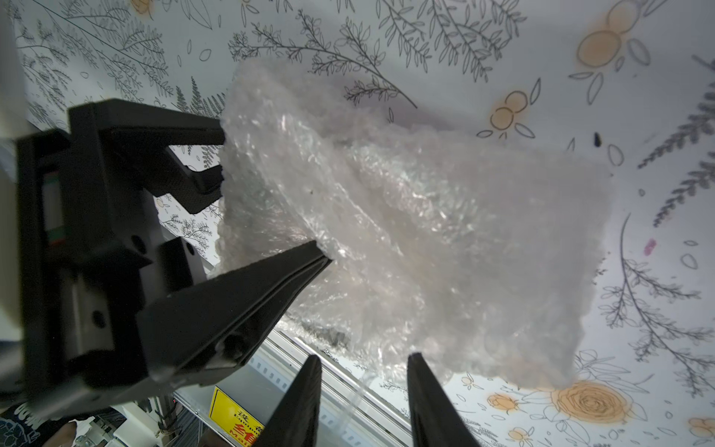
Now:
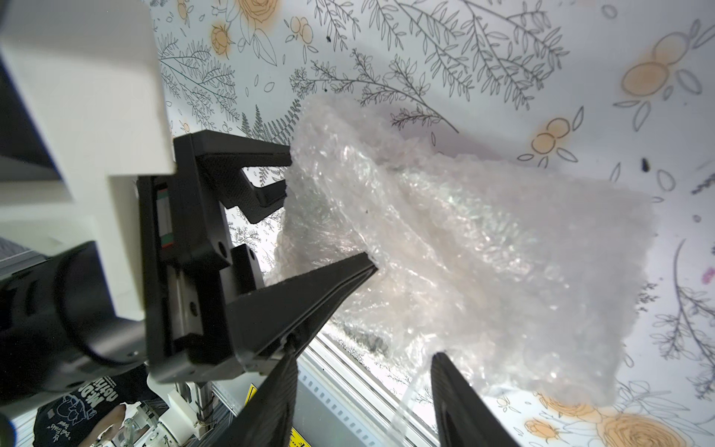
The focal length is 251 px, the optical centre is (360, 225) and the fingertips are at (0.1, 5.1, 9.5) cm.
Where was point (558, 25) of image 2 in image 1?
out of view
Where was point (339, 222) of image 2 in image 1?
[282, 206]
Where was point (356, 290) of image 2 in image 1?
[311, 282]
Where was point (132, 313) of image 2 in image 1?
[6, 332]
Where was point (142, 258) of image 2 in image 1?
[20, 261]
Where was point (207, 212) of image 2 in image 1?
[117, 200]
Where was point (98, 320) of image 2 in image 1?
out of view
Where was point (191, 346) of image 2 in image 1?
[94, 367]
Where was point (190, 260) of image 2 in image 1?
[88, 259]
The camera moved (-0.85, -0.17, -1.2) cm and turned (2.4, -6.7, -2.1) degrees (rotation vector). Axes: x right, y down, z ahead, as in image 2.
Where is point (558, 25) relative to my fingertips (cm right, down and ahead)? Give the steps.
Match in image 1: out of view, so can't triangulate
Depth ≈ 10.6 cm
Right of the camera ≈ 8.4 cm
Down from the camera ≈ -7.9 cm
Offset = (right, down, depth) - fingertips = (8.4, -7.9, 10.6) - (0.1, 5.1, 9.5) = (8.3, -13.0, 1.1) cm
Would closing now pinch that exact spot? no
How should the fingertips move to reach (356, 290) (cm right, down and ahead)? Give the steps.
Match in image 1: (311, 282)
Lens distortion: small
With the camera's turn undone = (311, 282) rotated by (-2.4, 6.7, 2.1) degrees = (338, 291)
Parallax in x = 338 - 356 = -18 px
Pixels from centre = 338 - 360 = -22 px
Depth = (focal length * move right - pixels from centre * move ahead) / parallax = (251 * (-0.85) - (-22) * (-1.2)) / (-18) = (-213.35 - 26.4) / (-18) = -239.75 / (-18) = 13.3 cm
Right of the camera ≈ -0.2 cm
Down from the camera ≈ 3.2 cm
Offset = (right, down, depth) - fingertips = (-0.2, 3.2, 13.3) - (0.1, 5.1, 9.5) = (-0.3, -1.9, 3.8) cm
Would closing now pinch that exact spot? no
